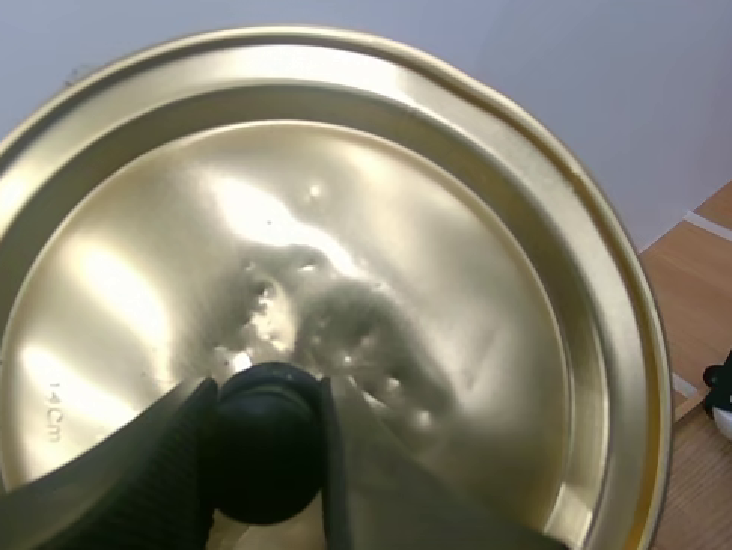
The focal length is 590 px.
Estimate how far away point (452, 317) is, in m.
0.149
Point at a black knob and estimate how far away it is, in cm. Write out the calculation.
Pixel: (268, 443)
Edges: (263, 363), (263, 525)
Span in the image = 525 − 363 = 162 px
Physical span ≈ 3.4 cm
Distance = focal length × physical span / span in the image = 590 × 3.4 / 162 = 12.4 cm
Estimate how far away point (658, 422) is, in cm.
13.3
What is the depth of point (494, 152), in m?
0.141
